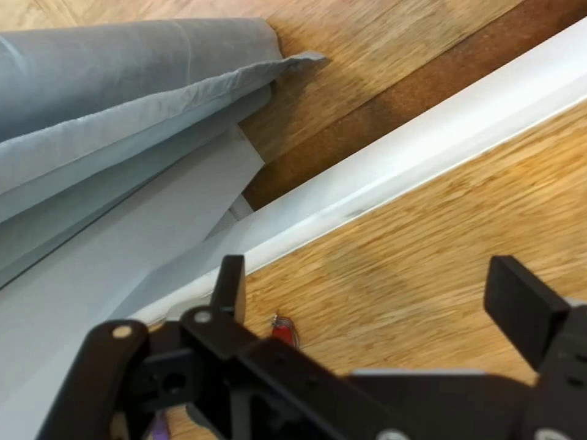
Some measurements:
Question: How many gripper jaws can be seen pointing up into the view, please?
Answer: Two

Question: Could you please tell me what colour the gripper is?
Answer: Mostly black

Question: I need to know which is nearer the camera, point (21, 176) or the spot at (438, 244).
Answer: Point (21, 176).

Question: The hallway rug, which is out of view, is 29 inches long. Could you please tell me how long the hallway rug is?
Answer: The hallway rug is 29 inches long.

Question: Give an estimate of the distance between the spot at (438, 244) and point (296, 58). Report lengths in cm.
Answer: 53.3 centimeters.

Question: Of the two, point (49, 355) and point (281, 394), which is closest to the camera?
Answer: Point (281, 394).

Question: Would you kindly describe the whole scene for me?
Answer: A gripper is seen along the bottom of the photo, above a surface with a wood-grain look. A long pale strip runs diagonally across the view, with more wood-like surface beyond it. Folded material hangs or lies on the left, and a few small items are partly hidden near the gripper.

